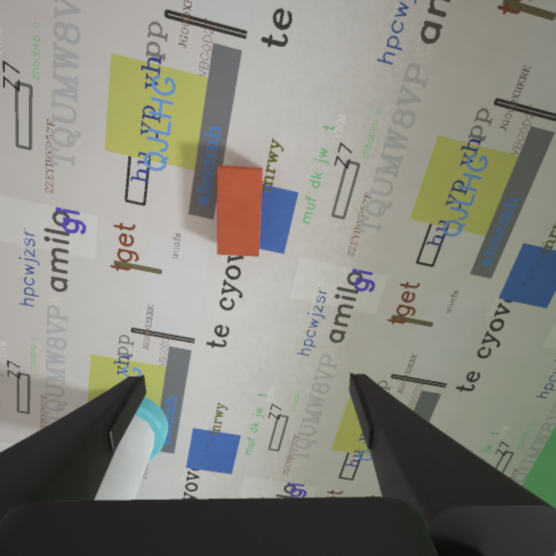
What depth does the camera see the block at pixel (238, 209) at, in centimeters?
I'd say 32.8 cm.
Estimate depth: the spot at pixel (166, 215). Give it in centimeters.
36.1 cm.
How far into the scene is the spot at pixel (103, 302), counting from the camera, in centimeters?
The camera is 38.8 cm from the spot at pixel (103, 302).
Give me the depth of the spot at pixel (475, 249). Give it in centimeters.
Roughly 38.3 cm.
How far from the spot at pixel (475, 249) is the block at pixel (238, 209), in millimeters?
Best guess: 244 mm.
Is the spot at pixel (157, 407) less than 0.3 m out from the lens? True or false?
False.
